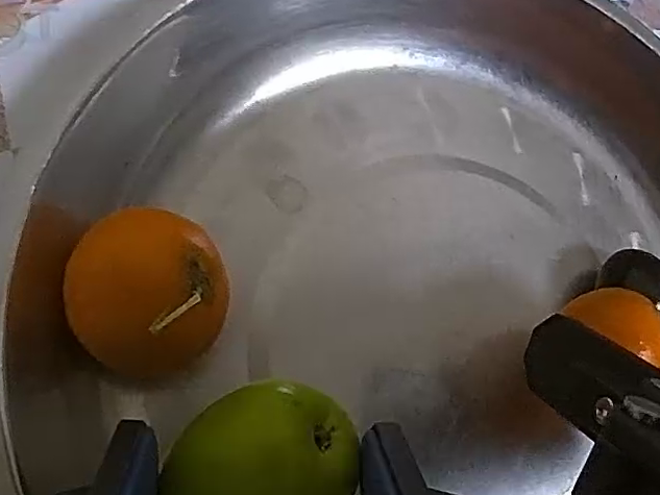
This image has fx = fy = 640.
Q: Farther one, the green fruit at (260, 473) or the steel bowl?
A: steel bowl
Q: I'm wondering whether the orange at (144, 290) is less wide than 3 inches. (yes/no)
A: yes
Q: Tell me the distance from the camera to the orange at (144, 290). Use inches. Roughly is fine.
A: 5
